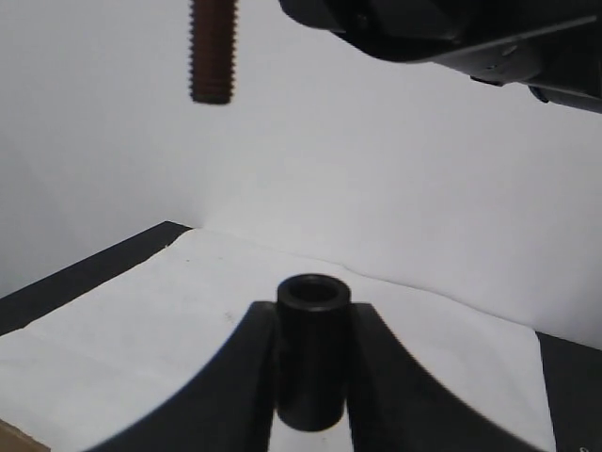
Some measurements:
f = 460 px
### is the black sleeve @ column 312, row 362 more distant from the lens than the spot at pixel column 120, row 266
No

### What's the spatial distance between the black sleeve @ column 312, row 362 and the spot at pixel column 450, row 199 (centimeters)?
60.3 cm

### What's the straight distance from the spot at pixel column 120, row 266 over to the spot at pixel column 193, row 161 (centimeters)?
21.7 cm

### How far from the spot at pixel column 387, row 411 is the spot at pixel column 51, row 99 (centimeters)?
96.0 cm

